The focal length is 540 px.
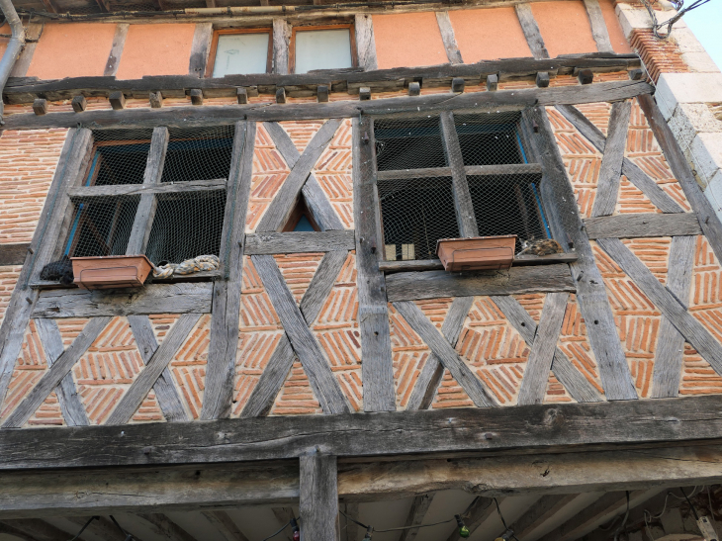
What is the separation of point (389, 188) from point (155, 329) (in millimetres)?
2192

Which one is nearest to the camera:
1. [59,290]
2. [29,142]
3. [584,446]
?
[584,446]

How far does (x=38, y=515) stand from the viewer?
11.2ft

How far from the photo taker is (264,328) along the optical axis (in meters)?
3.84

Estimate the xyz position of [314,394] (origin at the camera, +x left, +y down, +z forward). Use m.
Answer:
(0.31, 0.83, 3.58)

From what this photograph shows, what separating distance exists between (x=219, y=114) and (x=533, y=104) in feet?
9.59

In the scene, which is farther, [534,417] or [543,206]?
[543,206]

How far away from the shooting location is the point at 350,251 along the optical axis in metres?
4.16

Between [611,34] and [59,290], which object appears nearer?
[59,290]

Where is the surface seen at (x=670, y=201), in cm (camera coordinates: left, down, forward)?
(-247, -55, 429)

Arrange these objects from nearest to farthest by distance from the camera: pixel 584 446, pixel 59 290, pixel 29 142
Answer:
pixel 584 446 → pixel 59 290 → pixel 29 142

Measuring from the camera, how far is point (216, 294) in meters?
4.00

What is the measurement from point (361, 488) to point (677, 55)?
479 centimetres

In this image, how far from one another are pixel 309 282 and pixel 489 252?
1.34m

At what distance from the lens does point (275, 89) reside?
5.13 m

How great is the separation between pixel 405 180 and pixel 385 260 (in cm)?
85

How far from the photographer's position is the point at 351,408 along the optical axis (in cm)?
351

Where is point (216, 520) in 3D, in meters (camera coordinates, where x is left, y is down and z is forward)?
(1.20, 2.07, 4.44)

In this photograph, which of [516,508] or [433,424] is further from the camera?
[516,508]

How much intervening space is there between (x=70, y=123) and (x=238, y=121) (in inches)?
62.3

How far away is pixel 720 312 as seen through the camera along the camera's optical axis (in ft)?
12.4

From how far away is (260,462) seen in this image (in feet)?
11.1

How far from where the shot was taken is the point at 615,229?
4.17 m
